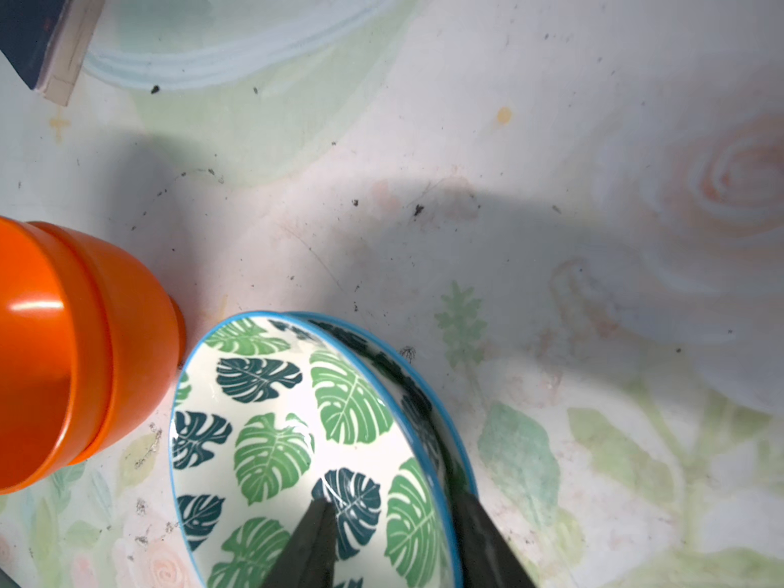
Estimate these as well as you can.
[INFO] end effector tip to the glossy orange bowl at [3, 332] distance (metres): 0.228
